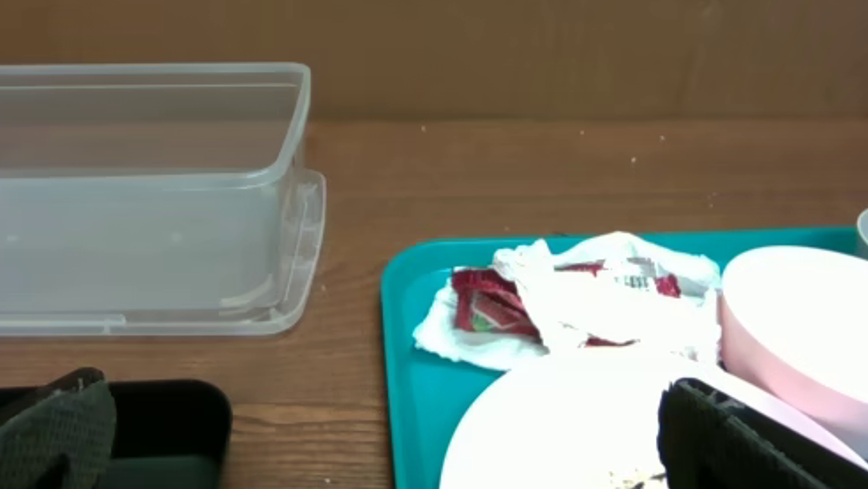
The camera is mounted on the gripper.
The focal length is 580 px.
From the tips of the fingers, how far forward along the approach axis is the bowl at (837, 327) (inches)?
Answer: 7 inches or so.
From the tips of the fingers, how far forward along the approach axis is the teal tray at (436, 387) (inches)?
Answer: 6 inches or so.
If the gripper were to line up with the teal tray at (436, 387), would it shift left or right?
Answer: Looks like right.
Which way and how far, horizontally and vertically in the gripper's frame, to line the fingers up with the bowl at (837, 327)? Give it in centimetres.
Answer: Move 25 centimetres right and 13 centimetres down.
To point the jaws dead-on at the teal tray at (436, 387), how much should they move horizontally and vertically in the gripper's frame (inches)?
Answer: Move 1 inch right and 6 inches down.
